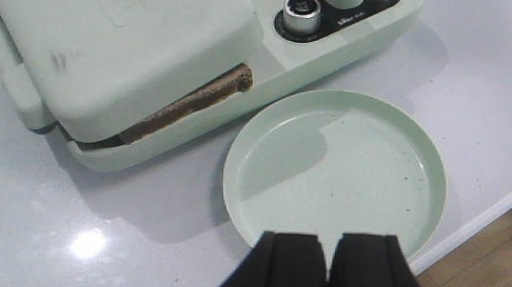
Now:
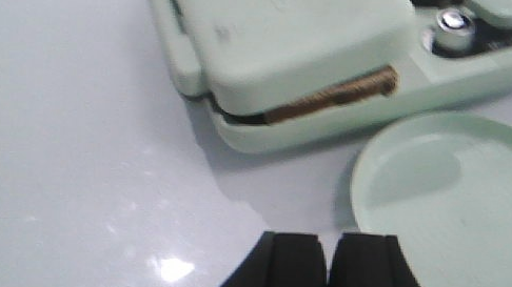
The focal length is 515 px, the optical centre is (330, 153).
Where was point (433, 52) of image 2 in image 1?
[286, 36]
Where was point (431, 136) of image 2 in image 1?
[296, 116]
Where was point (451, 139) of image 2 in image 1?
[315, 115]
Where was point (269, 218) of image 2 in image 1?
[146, 229]
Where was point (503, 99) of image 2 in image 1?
[360, 64]
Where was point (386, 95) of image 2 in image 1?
[243, 91]
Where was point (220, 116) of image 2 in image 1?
[74, 143]
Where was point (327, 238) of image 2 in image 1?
[208, 234]
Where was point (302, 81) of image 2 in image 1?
[152, 98]
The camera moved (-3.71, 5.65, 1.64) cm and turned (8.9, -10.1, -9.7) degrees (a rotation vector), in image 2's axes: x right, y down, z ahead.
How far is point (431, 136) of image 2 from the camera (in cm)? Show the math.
Same point in image 1: (296, 116)
Lens distortion: small
Corrected for the turn = (296, 116) rotated by (-8.9, 10.1, 9.7) degrees = (387, 199)
Disparity in y = 199 - 136 = 63 px
Pixels from centre = 199 - 153 = 46 px
Depth = (focal length · move down - pixels from centre · move ahead) / disparity = (515 · 5.65 - 46 · 1.64) / 63 = (2909.75 - 75.44) / 63 = 2834.31 / 63 = 45.0 cm
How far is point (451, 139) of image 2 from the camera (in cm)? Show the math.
Same point in image 1: (315, 115)
Lens distortion: small
Corrected for the turn = (315, 115) rotated by (-8.9, 10.1, 9.7) degrees = (406, 201)
Disparity in y = 201 - 139 = 62 px
Pixels from centre = 201 - 153 = 48 px
Depth = (focal length · move down - pixels from centre · move ahead) / disparity = (515 · 5.65 - 48 · 1.64) / 62 = (2909.75 - 78.72) / 62 = 2831.03 / 62 = 45.7 cm
